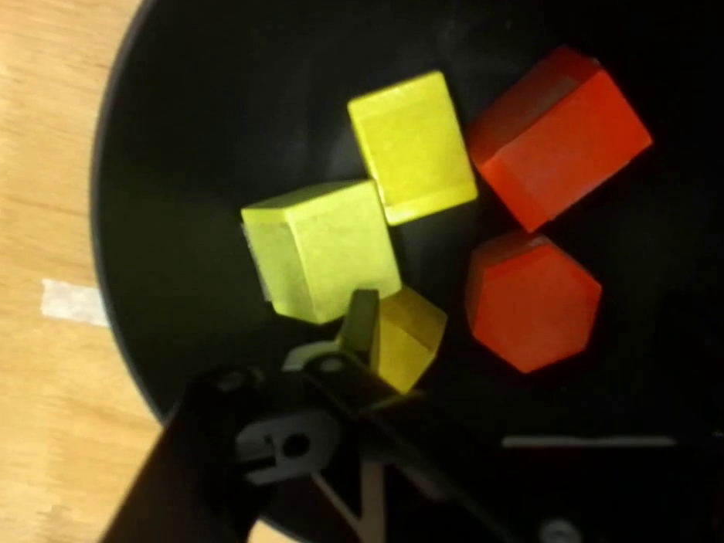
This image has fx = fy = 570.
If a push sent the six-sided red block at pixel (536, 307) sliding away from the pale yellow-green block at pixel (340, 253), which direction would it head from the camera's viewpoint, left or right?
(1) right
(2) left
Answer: (1) right
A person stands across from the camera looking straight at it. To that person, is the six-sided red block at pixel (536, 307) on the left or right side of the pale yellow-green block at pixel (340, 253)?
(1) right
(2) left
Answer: (2) left
